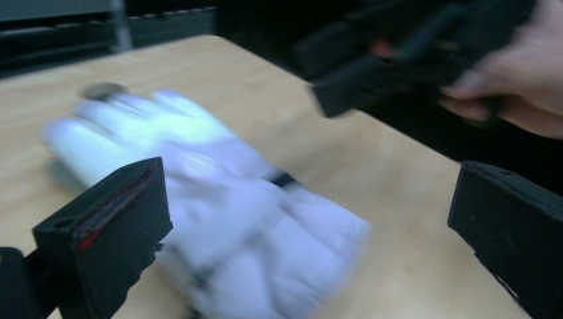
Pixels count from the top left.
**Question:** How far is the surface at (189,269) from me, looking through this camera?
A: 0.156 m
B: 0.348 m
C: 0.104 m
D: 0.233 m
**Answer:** A: 0.156 m

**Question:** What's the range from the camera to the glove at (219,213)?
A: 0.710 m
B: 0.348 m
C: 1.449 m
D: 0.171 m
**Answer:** D: 0.171 m

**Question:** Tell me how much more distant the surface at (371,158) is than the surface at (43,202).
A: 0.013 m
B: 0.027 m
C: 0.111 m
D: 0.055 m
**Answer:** C: 0.111 m

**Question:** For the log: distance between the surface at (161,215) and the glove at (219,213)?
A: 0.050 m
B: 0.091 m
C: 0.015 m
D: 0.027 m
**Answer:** B: 0.091 m

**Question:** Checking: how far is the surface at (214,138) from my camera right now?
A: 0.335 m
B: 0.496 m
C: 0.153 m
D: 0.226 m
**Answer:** D: 0.226 m

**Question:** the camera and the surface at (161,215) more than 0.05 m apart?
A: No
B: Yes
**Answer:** B: Yes

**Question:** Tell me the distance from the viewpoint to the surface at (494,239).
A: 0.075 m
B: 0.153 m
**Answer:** A: 0.075 m

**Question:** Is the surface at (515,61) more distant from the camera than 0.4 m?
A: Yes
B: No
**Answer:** B: No

